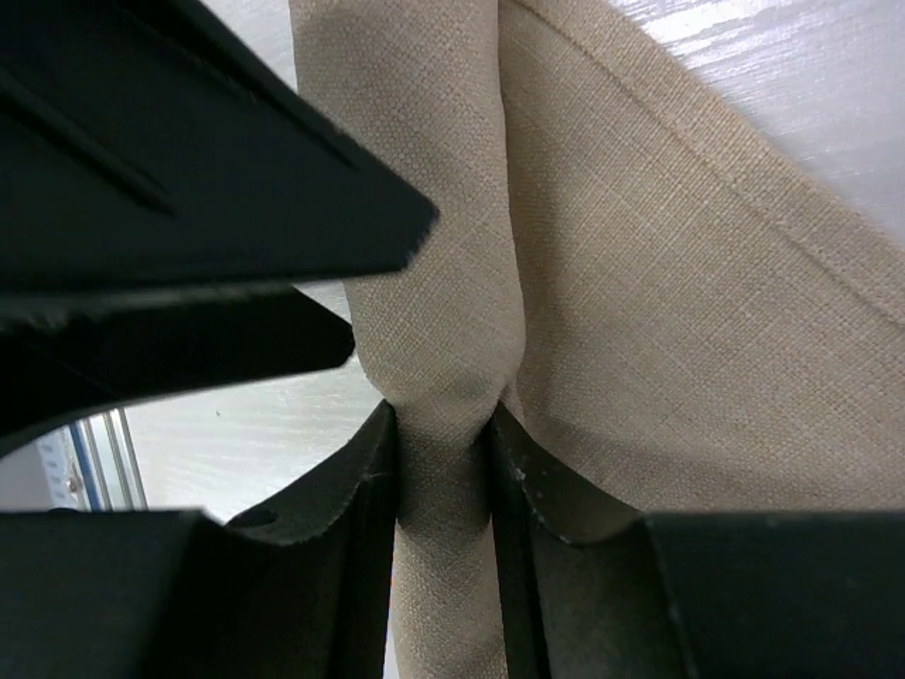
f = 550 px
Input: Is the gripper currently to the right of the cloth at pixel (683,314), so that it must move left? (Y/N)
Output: N
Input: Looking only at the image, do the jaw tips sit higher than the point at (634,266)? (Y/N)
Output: N
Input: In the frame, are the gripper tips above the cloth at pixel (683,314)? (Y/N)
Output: N
